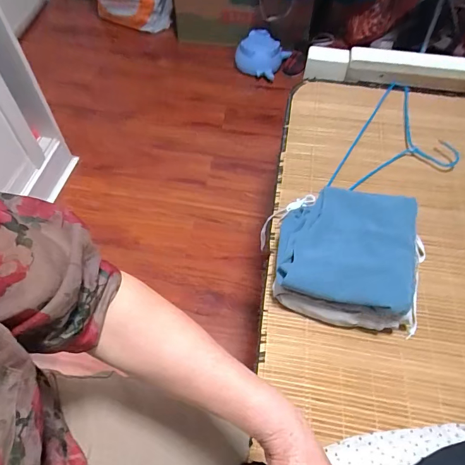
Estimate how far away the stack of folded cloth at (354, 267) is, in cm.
60.1
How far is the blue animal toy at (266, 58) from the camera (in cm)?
158.6
